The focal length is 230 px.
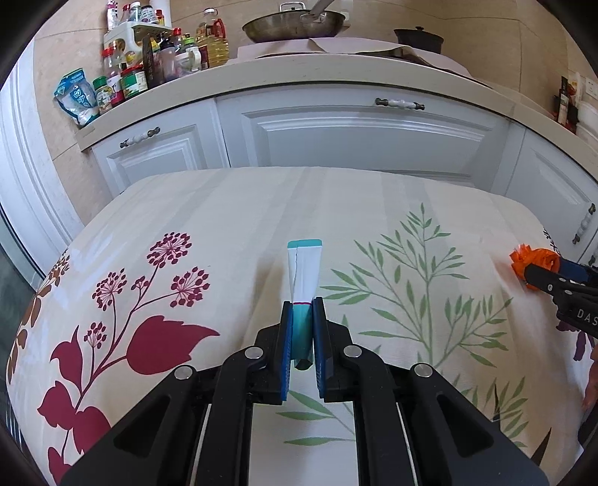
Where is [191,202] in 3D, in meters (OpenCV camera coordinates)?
(-0.150, -0.066, 0.280)

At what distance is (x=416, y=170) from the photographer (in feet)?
1.719

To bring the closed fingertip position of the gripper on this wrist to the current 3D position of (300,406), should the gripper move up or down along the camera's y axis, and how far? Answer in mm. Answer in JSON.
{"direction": "down", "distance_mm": 55}

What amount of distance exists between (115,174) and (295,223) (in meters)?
0.566

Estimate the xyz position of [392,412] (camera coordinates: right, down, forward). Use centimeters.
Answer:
(2.4, 4.3, 4.6)

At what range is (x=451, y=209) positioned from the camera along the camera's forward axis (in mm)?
235

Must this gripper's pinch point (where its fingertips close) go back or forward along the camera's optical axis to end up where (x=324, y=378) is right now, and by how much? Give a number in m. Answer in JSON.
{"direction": "back", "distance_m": 0.064}

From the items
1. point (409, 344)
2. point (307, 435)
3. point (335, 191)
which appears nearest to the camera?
point (307, 435)

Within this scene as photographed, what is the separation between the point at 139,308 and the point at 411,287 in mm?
231

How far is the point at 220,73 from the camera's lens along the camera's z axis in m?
0.327

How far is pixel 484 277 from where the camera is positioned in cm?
16.2

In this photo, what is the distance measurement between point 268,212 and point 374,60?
38.8 centimetres

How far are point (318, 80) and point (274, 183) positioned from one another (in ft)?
0.873

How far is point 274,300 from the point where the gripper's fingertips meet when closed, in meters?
0.040

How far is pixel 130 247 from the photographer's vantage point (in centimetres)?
22.4

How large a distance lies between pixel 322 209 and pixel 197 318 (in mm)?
163

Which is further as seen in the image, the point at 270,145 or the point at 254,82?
the point at 270,145

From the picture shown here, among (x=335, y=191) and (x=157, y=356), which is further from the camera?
(x=335, y=191)

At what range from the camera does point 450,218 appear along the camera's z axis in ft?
0.732

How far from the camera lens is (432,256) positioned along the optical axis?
0.185 metres

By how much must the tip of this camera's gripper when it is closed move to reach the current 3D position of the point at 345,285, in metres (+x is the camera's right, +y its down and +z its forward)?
(0.033, -0.009, 0.041)

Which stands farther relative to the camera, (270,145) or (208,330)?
(270,145)

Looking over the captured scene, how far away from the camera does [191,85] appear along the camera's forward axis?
33.2 centimetres

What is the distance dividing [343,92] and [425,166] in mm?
293

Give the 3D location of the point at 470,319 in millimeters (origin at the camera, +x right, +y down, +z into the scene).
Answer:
(130, 53, 136)

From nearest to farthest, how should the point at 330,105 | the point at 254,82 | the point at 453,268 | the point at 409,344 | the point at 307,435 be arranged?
the point at 307,435, the point at 409,344, the point at 453,268, the point at 254,82, the point at 330,105

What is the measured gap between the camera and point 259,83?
1.161 ft
